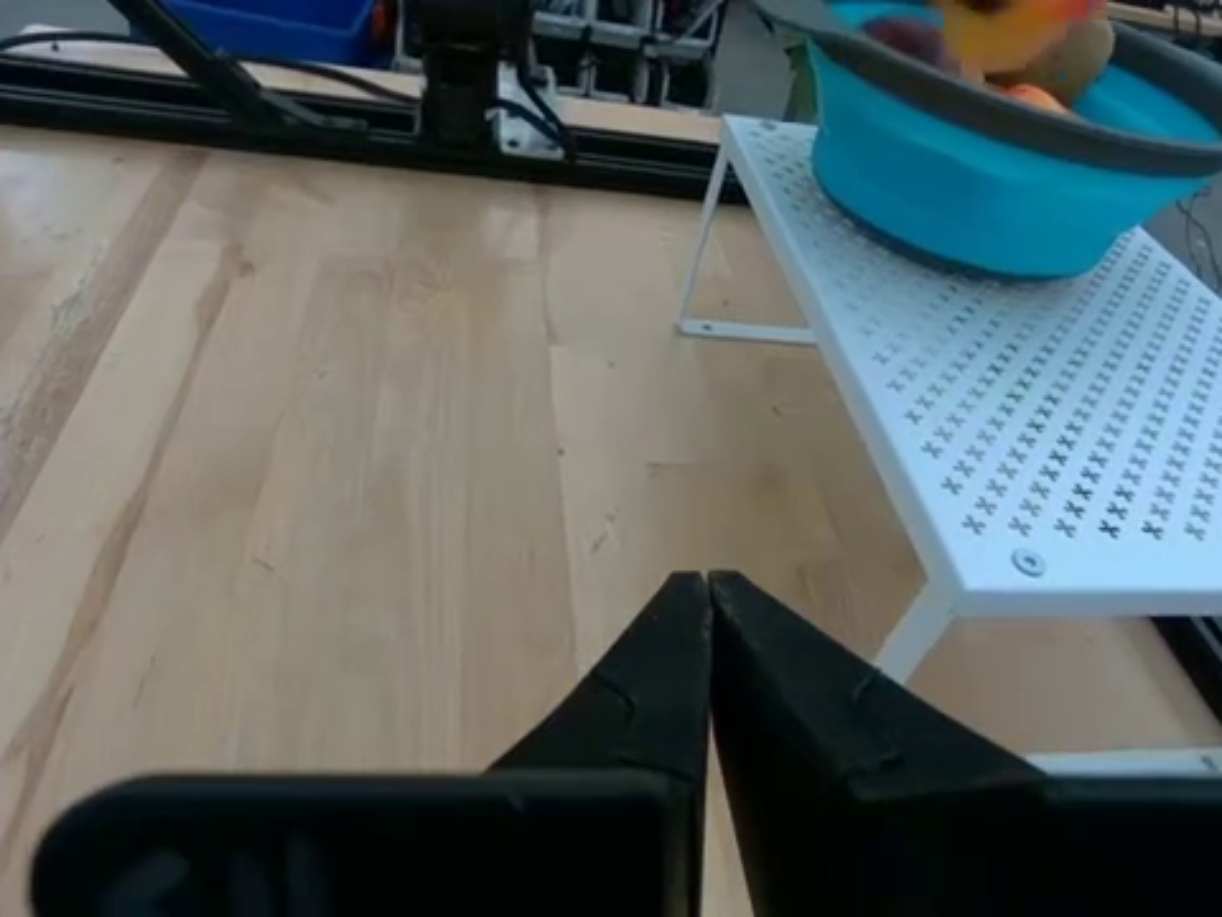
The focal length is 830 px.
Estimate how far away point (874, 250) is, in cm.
36.0
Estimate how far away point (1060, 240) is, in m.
0.327
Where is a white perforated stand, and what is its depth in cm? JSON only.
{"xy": [1131, 472], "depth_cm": 27.8}
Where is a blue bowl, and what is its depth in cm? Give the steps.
Location: (1006, 207)
Opposite edges: (812, 157), (1214, 170)
Apparent span = √((1214 - 812)² + (170 - 157)²) = 402 px
Actual span ≈ 15.2 cm
Depth = focal length · actual span / apparent span = 830 · 15.2 / 402 = 31.4 cm
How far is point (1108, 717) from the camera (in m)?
0.374
